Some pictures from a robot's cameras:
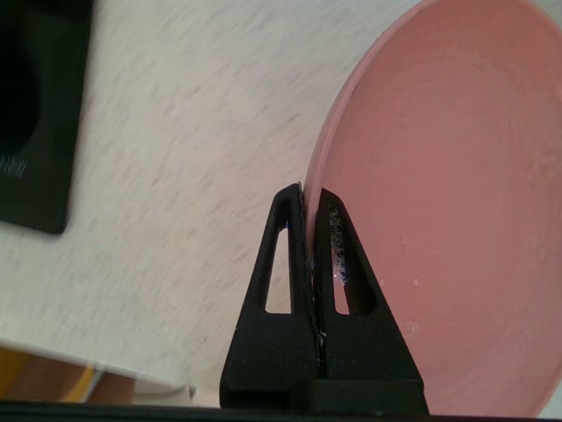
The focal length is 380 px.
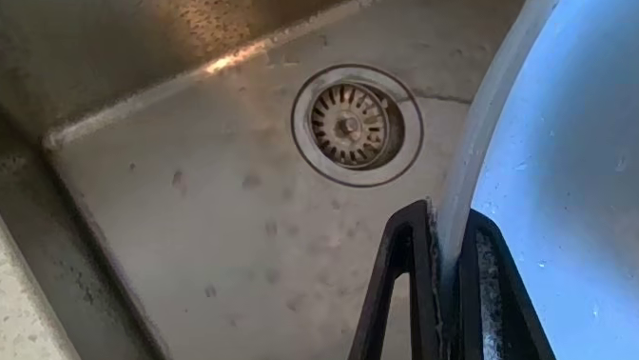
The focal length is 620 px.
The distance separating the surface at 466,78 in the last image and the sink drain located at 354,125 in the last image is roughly 4.7 inches.
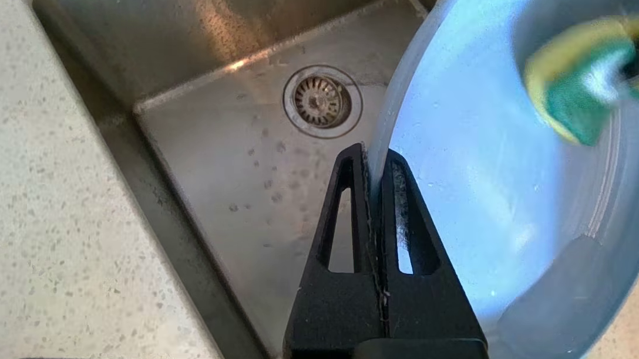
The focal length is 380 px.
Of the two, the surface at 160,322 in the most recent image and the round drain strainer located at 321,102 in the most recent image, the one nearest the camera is the surface at 160,322 in the most recent image.
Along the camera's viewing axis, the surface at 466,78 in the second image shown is 22.6 inches out.
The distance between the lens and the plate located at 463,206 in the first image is 7.6 inches.
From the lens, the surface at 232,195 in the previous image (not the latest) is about 19.8 inches away.
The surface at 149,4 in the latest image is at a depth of 14.6 inches.
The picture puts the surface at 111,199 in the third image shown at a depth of 10.1 inches.
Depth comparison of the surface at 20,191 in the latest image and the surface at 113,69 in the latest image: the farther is the surface at 113,69 in the latest image.
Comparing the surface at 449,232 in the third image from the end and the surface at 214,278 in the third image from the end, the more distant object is the surface at 214,278 in the third image from the end.
